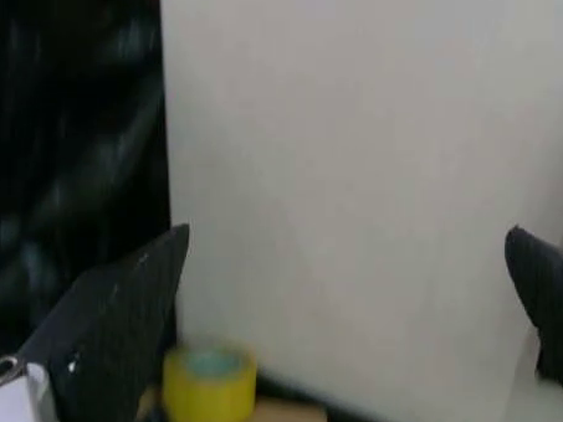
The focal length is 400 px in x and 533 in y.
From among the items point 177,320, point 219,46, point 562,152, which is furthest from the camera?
point 177,320

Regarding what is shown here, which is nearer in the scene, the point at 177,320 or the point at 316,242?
the point at 316,242

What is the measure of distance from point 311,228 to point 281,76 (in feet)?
0.431

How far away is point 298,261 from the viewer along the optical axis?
1.589ft

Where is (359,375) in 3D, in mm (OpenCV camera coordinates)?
(102, 160, 508)

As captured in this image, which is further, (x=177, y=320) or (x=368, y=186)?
(x=177, y=320)

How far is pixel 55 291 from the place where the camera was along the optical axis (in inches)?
16.61

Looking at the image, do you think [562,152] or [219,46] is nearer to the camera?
[562,152]

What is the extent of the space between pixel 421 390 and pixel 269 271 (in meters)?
0.222

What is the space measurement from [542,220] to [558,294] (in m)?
0.335

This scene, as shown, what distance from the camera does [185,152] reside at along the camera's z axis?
48.8cm

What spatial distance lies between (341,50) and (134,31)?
24.0 centimetres

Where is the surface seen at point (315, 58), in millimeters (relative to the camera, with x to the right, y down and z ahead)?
(34, -112, 402)

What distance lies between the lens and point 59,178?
41.4cm

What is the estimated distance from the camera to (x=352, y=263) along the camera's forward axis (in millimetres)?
460

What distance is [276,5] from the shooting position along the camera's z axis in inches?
15.72

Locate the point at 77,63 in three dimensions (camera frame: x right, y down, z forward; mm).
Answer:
(-207, -112, 434)

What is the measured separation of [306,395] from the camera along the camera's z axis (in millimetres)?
552

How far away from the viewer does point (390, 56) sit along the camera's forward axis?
0.377m

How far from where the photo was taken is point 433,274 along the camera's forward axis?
0.429 metres

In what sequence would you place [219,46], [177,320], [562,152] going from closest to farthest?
[562,152]
[219,46]
[177,320]

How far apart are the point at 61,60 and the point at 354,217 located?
322 mm

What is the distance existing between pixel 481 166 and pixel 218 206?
297 mm
